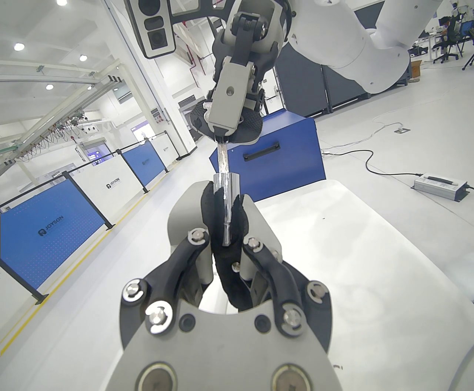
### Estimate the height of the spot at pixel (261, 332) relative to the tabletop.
27.7 cm

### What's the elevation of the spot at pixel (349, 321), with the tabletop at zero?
0.0 cm

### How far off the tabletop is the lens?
34.3 cm

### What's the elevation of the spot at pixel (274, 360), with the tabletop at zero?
27.6 cm

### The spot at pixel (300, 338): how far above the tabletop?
27.3 cm

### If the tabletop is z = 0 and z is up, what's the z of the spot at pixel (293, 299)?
27.5 cm

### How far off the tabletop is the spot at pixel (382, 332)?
0.0 cm

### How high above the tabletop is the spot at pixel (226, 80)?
36.0 cm

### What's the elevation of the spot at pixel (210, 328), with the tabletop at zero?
28.5 cm

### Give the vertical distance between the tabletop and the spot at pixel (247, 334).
28.0 cm

